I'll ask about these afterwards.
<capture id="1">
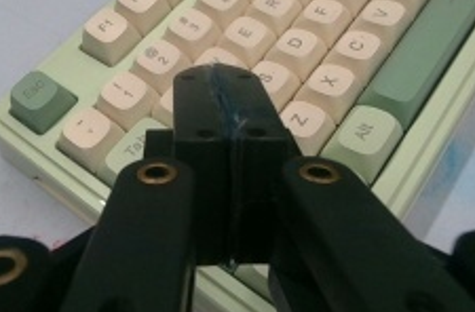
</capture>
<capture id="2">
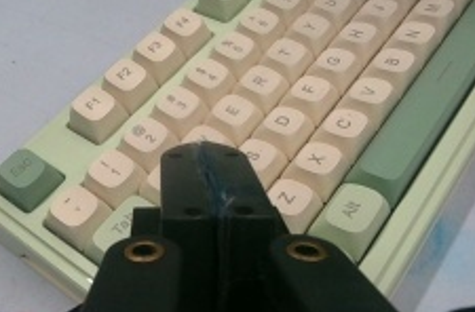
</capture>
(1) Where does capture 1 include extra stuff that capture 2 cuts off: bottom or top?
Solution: Bottom.
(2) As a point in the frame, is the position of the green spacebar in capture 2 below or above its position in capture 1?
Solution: Below.
